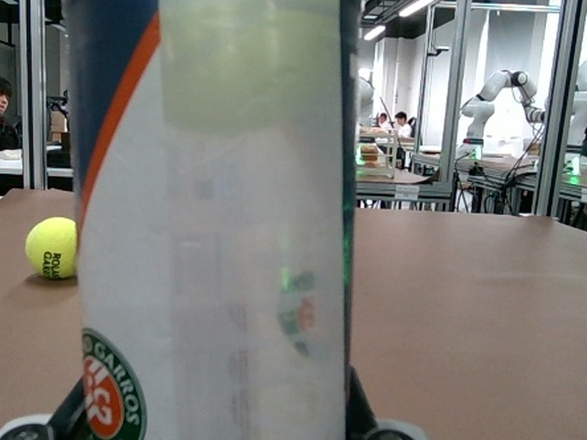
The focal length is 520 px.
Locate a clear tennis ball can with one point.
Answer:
[211, 221]

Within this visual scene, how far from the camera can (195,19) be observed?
0.092m

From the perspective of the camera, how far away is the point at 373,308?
0.536 meters

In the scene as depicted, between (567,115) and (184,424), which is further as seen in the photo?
(567,115)

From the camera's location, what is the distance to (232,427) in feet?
0.348

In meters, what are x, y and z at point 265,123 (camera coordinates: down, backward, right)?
(-0.018, -0.098, -0.005)

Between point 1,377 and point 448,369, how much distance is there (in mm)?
331

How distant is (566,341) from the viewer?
0.486 m

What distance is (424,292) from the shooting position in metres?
0.604

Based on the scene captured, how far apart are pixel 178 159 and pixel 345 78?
0.038 m

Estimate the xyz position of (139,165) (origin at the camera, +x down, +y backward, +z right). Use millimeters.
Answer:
(-11, -98, -30)

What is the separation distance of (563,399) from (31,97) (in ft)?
3.705

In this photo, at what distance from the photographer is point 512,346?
1.530 ft

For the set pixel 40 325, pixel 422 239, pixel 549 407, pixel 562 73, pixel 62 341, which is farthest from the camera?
pixel 562 73

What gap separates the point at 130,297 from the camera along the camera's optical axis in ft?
0.340

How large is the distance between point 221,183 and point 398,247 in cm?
74.3

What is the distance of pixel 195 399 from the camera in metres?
0.105

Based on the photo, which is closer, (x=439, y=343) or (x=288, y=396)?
(x=288, y=396)
